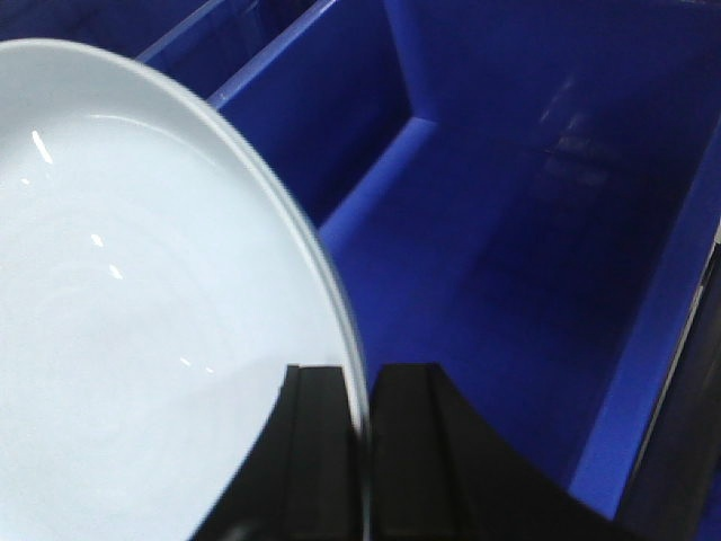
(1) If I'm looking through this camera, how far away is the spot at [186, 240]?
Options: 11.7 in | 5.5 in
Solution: 5.5 in
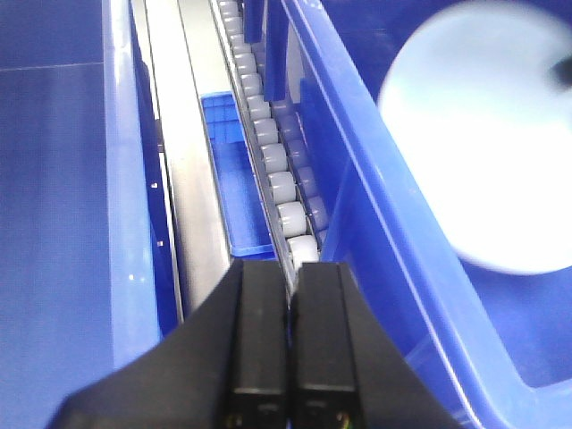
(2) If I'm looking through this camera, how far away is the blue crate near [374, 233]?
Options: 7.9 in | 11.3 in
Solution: 7.9 in
